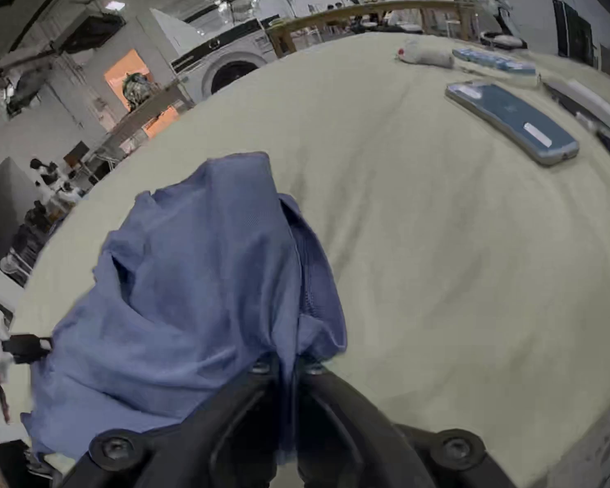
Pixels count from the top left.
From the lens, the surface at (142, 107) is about 114.7cm away.
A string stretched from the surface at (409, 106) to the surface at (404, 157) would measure 10.0cm.
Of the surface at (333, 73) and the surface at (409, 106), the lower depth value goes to the surface at (409, 106).
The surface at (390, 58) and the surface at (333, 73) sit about 12.7cm from each other.
